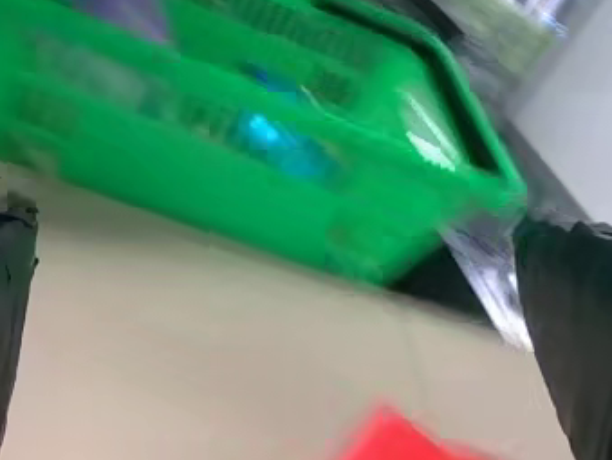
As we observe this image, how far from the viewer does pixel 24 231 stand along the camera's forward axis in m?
0.092

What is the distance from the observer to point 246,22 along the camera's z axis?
0.699 metres

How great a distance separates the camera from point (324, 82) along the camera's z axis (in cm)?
73.8

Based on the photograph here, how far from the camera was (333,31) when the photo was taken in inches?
27.96
